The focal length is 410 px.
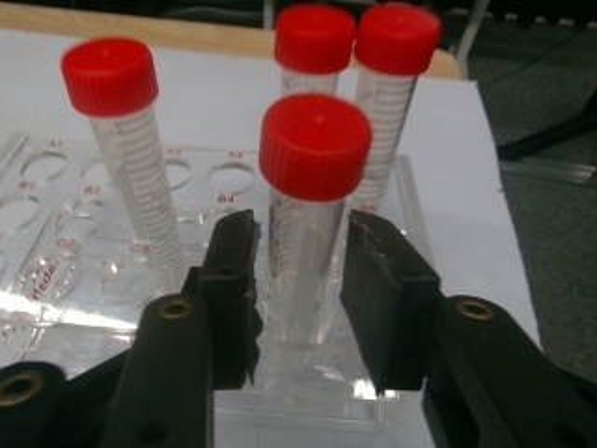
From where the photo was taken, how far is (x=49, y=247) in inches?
4.90

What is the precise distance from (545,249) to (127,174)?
1.157 metres

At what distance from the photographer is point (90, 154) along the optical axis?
15.1 cm

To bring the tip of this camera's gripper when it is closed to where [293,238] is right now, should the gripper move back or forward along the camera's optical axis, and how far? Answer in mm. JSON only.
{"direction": "back", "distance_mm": 36}

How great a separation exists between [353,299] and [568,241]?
1188mm

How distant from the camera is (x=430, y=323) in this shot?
0.249 ft

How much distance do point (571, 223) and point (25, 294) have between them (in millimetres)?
1287

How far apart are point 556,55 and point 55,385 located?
83.20 inches

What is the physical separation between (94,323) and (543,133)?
4.257 feet

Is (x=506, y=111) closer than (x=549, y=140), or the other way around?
(x=549, y=140)

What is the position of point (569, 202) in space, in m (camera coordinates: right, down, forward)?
(0.738, -0.059, 1.176)

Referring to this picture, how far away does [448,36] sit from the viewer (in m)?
1.746

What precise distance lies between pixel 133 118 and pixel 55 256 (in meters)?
0.060

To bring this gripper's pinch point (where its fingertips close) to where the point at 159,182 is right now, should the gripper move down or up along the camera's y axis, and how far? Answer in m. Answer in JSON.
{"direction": "up", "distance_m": 0.018}

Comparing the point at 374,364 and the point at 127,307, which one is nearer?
the point at 374,364

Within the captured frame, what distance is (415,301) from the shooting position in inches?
2.92

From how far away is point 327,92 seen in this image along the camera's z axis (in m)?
0.115

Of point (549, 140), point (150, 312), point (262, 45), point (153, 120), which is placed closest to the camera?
point (150, 312)

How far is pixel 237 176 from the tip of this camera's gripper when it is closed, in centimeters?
4.8

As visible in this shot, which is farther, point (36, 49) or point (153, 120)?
point (36, 49)

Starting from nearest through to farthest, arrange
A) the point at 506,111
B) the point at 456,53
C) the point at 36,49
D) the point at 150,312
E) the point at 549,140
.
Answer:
the point at 150,312
the point at 36,49
the point at 549,140
the point at 506,111
the point at 456,53

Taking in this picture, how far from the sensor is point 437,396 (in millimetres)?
75

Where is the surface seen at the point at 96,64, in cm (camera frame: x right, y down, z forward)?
(-4.5, -3.5, 8.5)

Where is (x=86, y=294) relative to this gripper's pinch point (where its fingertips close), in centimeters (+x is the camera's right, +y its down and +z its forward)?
(-6.2, 1.5, 0.4)

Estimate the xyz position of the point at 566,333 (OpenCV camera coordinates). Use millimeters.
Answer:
(562, 231, 908)

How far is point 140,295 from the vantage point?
11.8 centimetres

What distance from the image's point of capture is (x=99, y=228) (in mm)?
131
